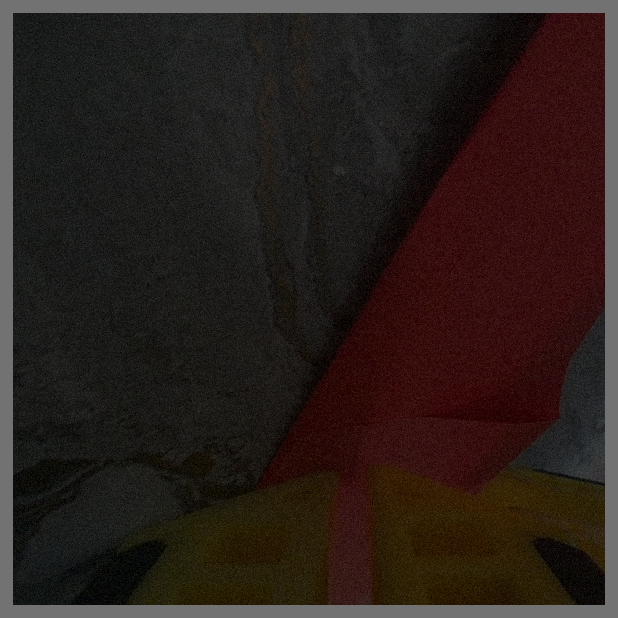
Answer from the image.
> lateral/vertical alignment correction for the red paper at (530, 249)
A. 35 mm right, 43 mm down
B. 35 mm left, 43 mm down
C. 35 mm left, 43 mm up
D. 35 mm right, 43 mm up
D
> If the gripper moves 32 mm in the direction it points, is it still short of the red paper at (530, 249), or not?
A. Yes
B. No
B
